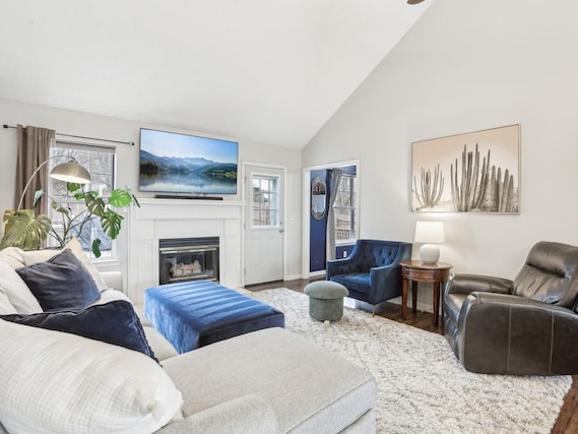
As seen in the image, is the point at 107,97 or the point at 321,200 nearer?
the point at 107,97

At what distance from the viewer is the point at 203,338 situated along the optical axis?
2.13 m

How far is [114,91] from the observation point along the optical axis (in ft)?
12.3

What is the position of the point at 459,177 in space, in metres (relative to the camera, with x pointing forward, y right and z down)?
(3.65, 1.95, -0.45)

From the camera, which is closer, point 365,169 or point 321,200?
point 365,169

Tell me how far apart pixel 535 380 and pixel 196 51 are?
13.9 feet

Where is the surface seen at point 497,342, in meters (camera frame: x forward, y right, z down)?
(2.31, 1.50, 0.90)

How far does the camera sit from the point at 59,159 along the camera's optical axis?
380 cm

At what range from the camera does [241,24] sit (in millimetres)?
3406

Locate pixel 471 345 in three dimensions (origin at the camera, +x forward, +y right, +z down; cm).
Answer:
(235, 134, 94)

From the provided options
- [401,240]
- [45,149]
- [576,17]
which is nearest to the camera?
[576,17]

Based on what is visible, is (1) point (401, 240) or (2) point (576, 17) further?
(1) point (401, 240)

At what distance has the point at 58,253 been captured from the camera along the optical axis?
8.24 ft

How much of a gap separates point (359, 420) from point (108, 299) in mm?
1895

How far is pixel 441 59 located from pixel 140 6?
128 inches

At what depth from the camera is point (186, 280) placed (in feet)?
15.5

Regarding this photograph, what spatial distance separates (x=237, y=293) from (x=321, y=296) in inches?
35.9

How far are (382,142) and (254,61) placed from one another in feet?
6.47

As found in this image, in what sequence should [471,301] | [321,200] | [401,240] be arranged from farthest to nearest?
1. [321,200]
2. [401,240]
3. [471,301]

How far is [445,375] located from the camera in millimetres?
2358

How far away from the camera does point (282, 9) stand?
3.38 meters

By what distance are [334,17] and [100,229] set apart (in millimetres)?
3738

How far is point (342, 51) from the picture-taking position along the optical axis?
4091 millimetres
